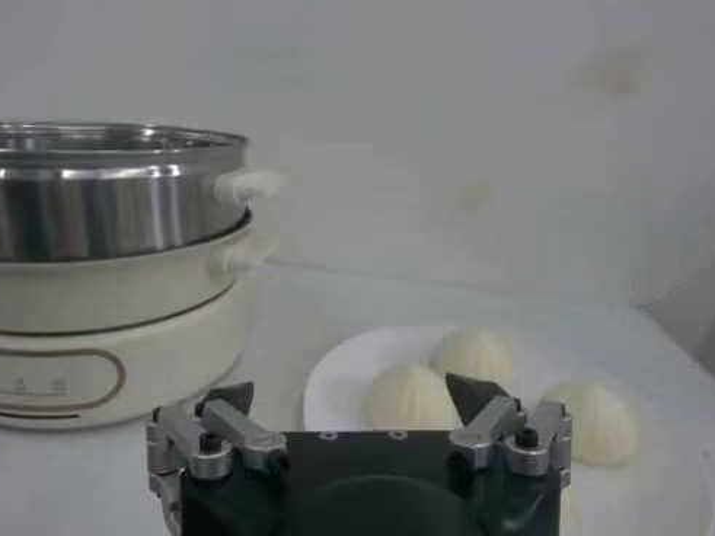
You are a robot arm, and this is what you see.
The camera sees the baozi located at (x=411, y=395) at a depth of 15.6 in.
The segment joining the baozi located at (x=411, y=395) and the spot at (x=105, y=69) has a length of 27.1 in.
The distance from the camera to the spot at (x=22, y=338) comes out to 13.1 in.
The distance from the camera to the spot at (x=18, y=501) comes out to 12.2 in.
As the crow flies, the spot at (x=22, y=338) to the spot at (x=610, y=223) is 27.8 in.
